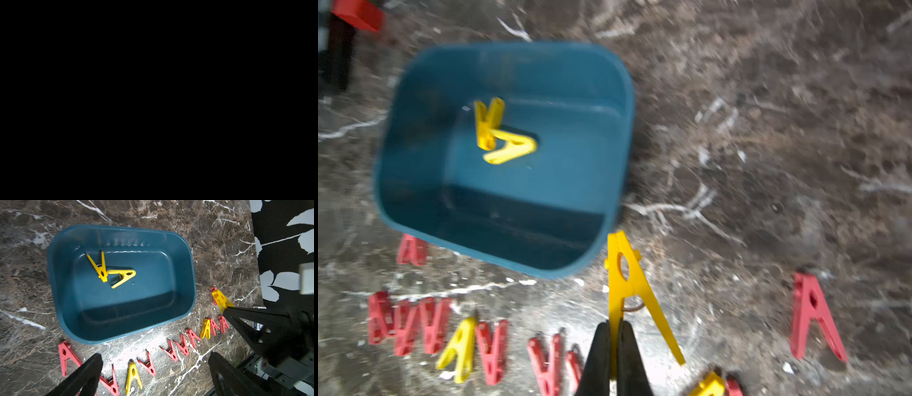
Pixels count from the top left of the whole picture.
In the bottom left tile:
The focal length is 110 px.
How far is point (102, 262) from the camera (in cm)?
21.4
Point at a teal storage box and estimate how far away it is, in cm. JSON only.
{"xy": [192, 272], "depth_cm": 24.1}
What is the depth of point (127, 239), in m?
0.208
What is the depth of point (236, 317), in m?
0.201
